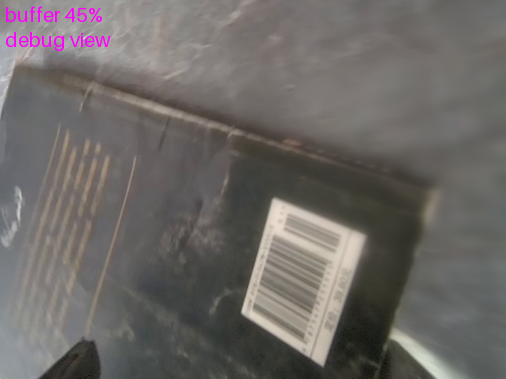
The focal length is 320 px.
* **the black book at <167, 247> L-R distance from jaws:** Left by 0.024 m
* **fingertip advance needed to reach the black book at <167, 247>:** 0.038 m
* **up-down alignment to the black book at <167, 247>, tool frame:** Up by 0.008 m
